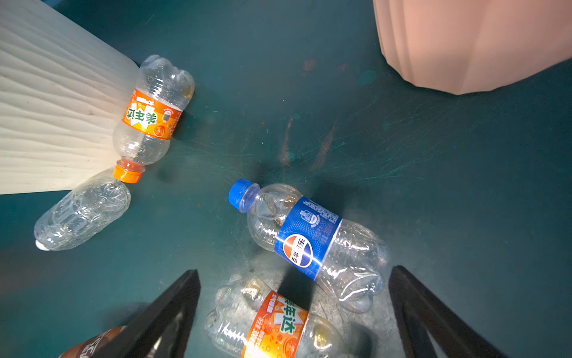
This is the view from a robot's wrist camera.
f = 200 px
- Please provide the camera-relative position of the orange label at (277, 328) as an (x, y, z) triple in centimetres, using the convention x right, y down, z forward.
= (-0.9, 13.1, 17.0)
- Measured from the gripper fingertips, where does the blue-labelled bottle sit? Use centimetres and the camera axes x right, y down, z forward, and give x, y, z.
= (3.5, 1.1, 6.4)
